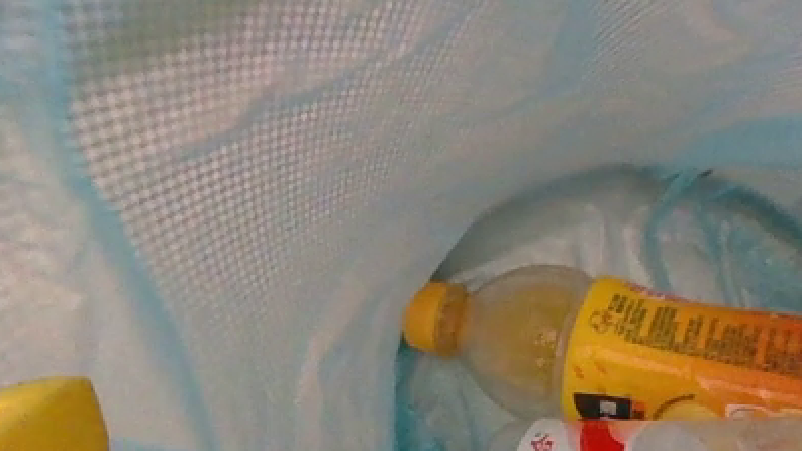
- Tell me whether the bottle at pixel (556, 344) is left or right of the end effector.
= right
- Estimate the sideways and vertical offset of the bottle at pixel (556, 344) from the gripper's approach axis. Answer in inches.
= right by 1.2; down by 5.6
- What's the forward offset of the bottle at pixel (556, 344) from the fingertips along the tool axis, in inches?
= 6.6
